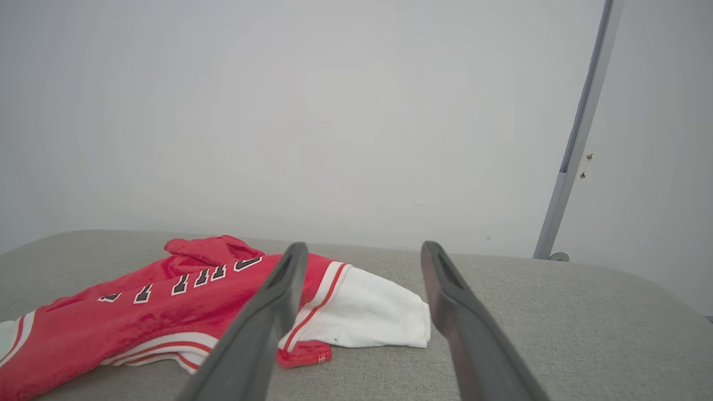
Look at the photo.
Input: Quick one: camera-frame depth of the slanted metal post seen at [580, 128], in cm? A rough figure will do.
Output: 53 centimetres.
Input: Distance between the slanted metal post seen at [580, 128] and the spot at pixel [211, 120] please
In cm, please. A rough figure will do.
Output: 71 centimetres.
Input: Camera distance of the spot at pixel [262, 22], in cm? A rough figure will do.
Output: 48 centimetres.
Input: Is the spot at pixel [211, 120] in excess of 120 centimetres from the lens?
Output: Nope.
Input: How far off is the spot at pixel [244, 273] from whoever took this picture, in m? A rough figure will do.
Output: 0.27 metres.
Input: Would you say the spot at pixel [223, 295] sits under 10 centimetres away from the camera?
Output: Nope.
